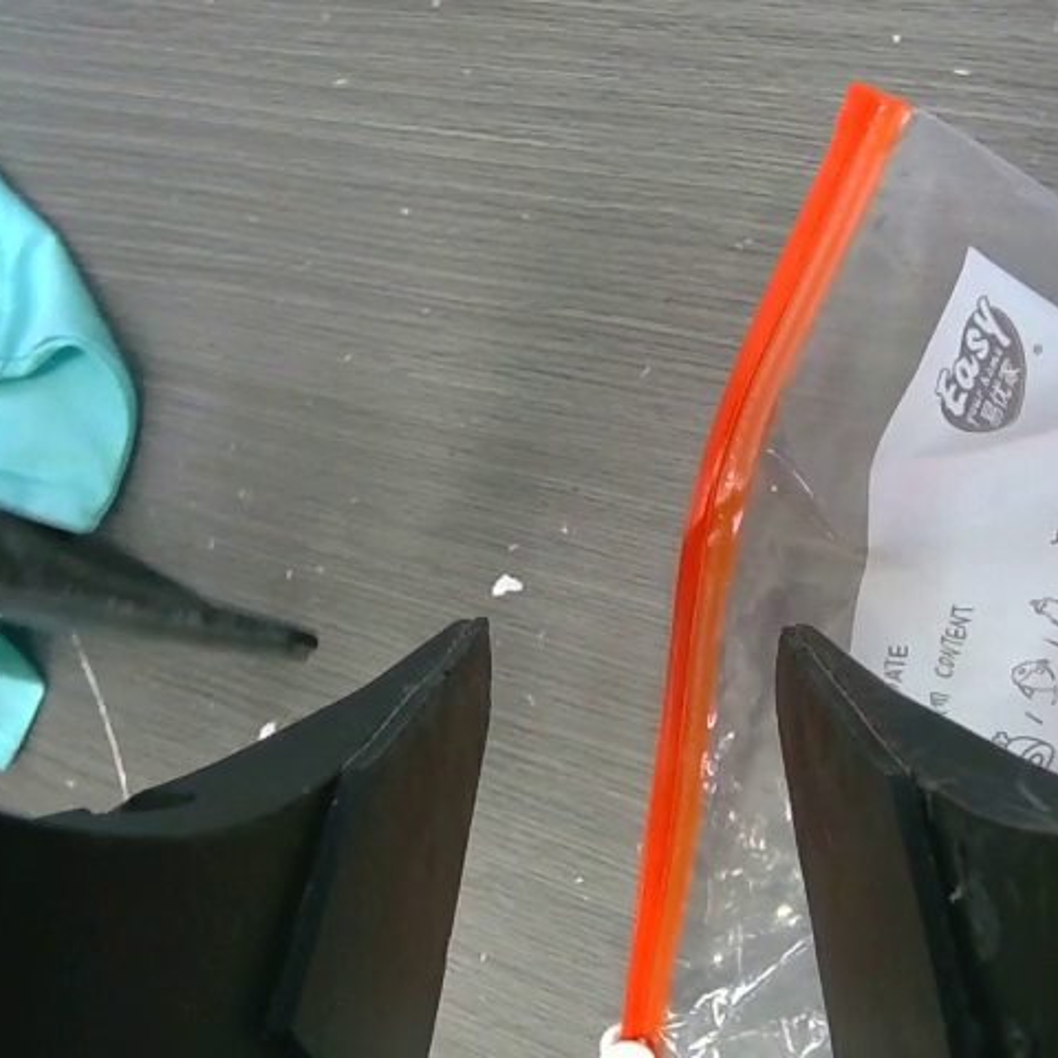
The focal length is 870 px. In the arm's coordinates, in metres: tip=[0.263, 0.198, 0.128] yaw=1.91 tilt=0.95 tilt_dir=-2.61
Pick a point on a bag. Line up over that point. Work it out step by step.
Bag: at (979, 386)
Where the gripper would land: (673, 632)
Gap right in the image ~ 0.063 m
Gap up in the image ~ 0.051 m
Image right, in the arm's axes = (cos(yaw), sin(yaw)) = (cos(1.91), sin(1.91)) = (-0.333, 0.943)
Image up, in the arm's axes = (-sin(yaw), cos(yaw)) = (-0.943, -0.333)
Move = gap right * image right + gap up * image up = 0.063 * (-0.333, 0.943) + 0.051 * (-0.943, -0.333) = (-0.069, 0.042) m
New position = tip + move = (0.263, 0.198) + (-0.069, 0.042) = (0.194, 0.240) m
Length of the move = sqrt((-0.069)**2 + 0.042**2) = 0.081 m
Lined up already (within 0.02 m)? 0.081 >= 0.02, so no
